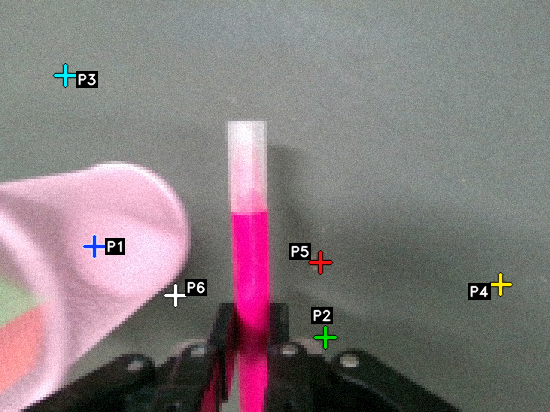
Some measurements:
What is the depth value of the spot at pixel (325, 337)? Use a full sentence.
The spot at pixel (325, 337) appears at a camera distance of 20.2 centimeters.
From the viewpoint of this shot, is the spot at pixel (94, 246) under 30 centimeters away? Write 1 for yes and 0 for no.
1
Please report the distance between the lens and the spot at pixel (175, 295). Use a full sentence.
The camera sees the spot at pixel (175, 295) at a depth of 21.8 centimeters.
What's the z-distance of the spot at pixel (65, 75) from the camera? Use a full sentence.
In camera coordinates, the spot at pixel (65, 75) has a depth of 20.2 centimeters.
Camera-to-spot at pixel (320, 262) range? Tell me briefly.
The spot at pixel (320, 262) sits 19.3 centimeters from the camera.
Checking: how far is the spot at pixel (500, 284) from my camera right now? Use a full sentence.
The distance between the lens and the spot at pixel (500, 284) is 17.5 centimeters.
